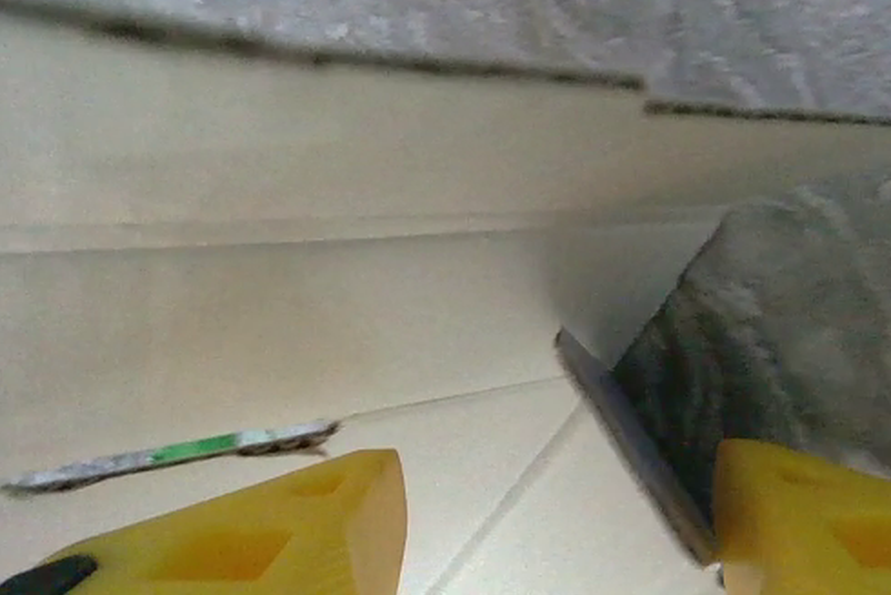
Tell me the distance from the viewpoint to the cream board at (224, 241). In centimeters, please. 7.1 centimeters
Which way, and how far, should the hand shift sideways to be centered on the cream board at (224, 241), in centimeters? 3.4 centimeters to the left
